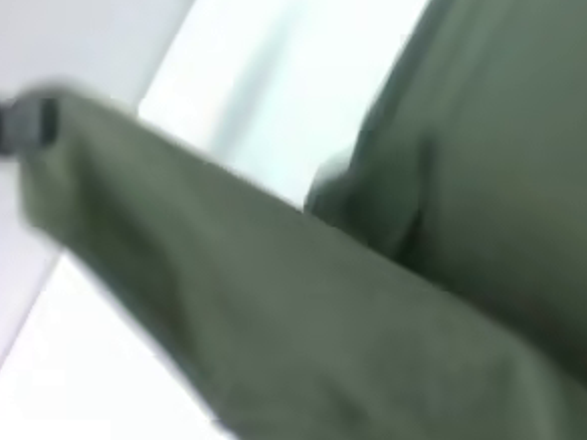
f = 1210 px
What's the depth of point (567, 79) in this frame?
49.5 cm.
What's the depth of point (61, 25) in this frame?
89.6 cm.
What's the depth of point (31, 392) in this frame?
85.9 cm.
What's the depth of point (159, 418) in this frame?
68.8 cm.
